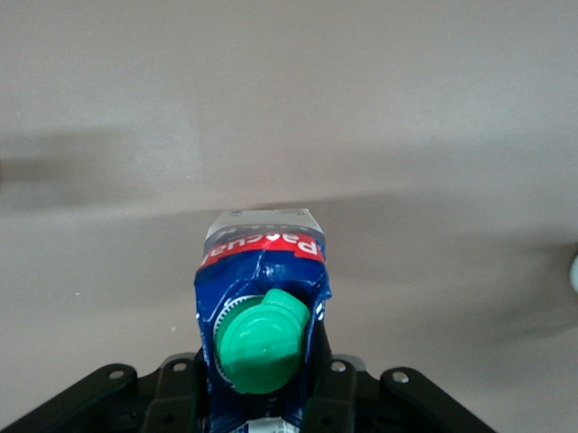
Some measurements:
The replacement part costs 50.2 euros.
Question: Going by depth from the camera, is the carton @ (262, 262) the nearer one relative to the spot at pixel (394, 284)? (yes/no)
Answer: yes

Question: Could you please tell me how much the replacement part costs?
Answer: 50.2 euros

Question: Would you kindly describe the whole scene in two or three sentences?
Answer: A blue carton with a bright green screw cap and a red band with white lettering sits between the black fingers of a gripper at the bottom of the view. Behind it is a smooth, greyish-beige surface with soft shadows. A small part of a pale object is just visible at the right edge.

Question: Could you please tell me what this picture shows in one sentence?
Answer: A black gripper is holding a blue carton with a green cap and a red label, above a plain greyish surface.

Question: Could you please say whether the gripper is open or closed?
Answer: It appears to be closed around the item it is holding.

